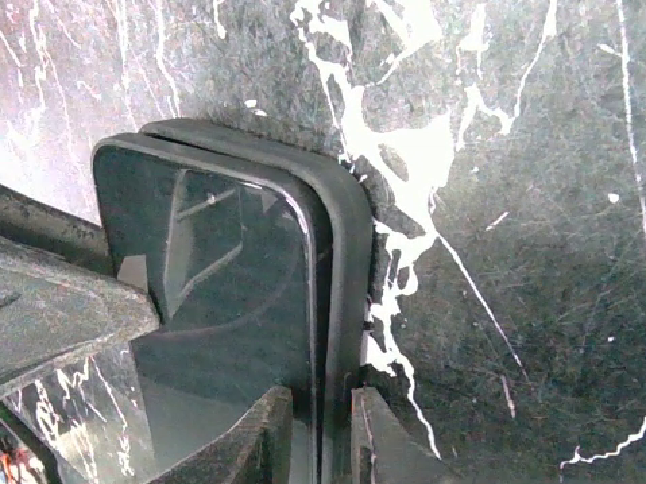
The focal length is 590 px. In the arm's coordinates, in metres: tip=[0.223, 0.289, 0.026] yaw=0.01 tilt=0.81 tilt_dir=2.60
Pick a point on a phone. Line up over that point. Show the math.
Phone: pixel (223, 229)
Spot straight below the gripper: (318, 398)
Error right in the picture ≈ -0.023 m
Error up in the picture ≈ 0.041 m
Picture right, in the arm's axes = (cos(yaw), sin(yaw)) = (cos(0.01), sin(0.01)) = (1.000, 0.010)
Picture up, in the arm's axes = (-sin(yaw), cos(yaw)) = (-0.010, 1.000)
Move = error right × picture right + error up × picture up = -0.023 × (1.000, 0.010) + 0.041 × (-0.010, 1.000) = (-0.023, 0.041) m
Goal = tip + move = (0.223, 0.289) + (-0.023, 0.041) = (0.200, 0.330) m
Length of the move = √((-0.023)² + 0.041²) = 0.047 m
Lined up before moving (within 0.02 m)? 0.047 ≥ 0.02, so no
